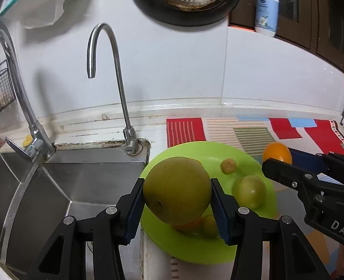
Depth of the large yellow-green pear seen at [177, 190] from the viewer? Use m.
0.089

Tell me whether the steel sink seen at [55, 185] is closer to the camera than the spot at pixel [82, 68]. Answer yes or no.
no

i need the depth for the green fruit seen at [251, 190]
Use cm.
18.0

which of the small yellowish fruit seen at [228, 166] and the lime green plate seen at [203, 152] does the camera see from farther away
lime green plate

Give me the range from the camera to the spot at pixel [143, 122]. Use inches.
15.4

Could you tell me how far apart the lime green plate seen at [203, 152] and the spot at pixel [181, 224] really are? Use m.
0.203

